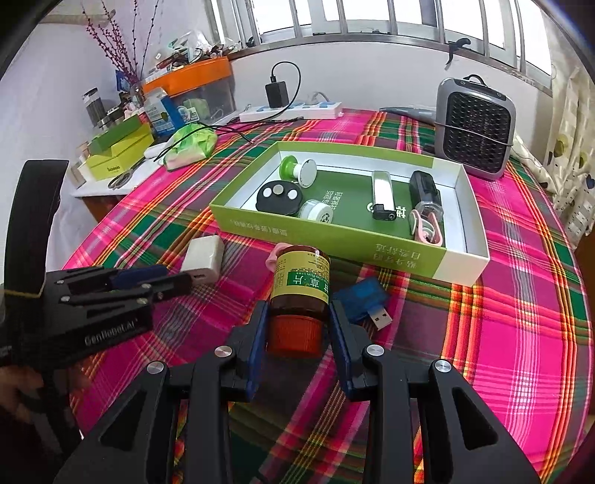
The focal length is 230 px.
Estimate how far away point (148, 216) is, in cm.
28.3
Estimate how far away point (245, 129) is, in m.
0.472
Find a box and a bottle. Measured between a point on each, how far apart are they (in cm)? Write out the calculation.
Box: pixel (463, 257), depth ≈ 12.5 cm
Bottle: pixel (300, 286), depth ≈ 10.8 cm
Offset across the image ≈ 11.2 cm
Depth offset = 12.5 − 10.8 = 1.7 cm
Straight-line distance = √(offset across the image² + depth offset²) = √(11.2² + 1.7²) = 11.3 cm
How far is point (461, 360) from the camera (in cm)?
10.8
